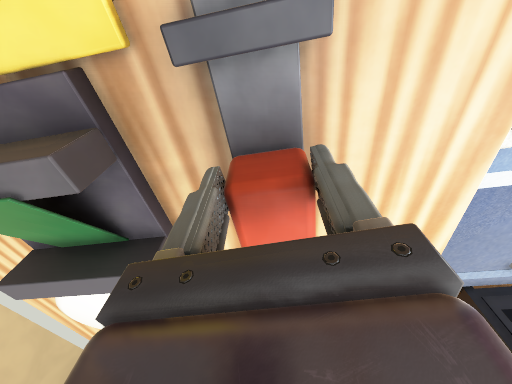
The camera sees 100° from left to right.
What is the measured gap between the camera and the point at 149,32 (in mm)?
150

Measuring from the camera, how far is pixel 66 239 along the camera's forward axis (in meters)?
0.23

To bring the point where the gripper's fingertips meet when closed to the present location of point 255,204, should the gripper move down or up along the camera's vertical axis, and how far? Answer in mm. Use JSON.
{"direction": "down", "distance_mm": 21}

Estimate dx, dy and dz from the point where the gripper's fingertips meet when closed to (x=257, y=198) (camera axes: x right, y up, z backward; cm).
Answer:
(-0.7, -1.7, 1.8)

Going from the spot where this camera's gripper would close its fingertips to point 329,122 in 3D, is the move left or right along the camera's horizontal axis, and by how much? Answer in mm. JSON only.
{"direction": "right", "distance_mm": 55}

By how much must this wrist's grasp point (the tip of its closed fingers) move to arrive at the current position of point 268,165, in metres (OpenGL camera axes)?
(0.000, 0.005, 0.006)

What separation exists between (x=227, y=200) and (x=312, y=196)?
54 millimetres

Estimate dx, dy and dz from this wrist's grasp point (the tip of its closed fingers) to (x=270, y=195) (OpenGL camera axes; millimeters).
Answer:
(1, -15, 20)

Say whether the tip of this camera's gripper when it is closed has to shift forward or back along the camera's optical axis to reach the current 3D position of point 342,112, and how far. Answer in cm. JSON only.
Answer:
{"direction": "forward", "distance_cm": 2.7}

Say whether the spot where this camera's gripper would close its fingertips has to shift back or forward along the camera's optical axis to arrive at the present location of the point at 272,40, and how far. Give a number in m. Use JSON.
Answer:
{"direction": "back", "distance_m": 0.038}

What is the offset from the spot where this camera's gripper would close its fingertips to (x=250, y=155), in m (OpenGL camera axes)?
(-0.012, 0.015, -0.010)

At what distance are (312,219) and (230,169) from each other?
67 mm

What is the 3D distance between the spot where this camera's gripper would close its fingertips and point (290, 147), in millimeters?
36

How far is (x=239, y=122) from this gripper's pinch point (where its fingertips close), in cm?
4.5

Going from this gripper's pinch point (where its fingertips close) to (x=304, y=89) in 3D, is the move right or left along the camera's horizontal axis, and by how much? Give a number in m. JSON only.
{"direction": "right", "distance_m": 0.030}

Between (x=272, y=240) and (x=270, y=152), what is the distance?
0.07 meters

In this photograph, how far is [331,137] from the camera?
7.59 inches

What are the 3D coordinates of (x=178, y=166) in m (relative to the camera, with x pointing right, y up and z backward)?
(-0.078, 0.026, -0.215)

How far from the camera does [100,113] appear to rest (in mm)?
175

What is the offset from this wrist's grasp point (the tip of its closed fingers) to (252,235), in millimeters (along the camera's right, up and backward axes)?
(-11, -45, -3)
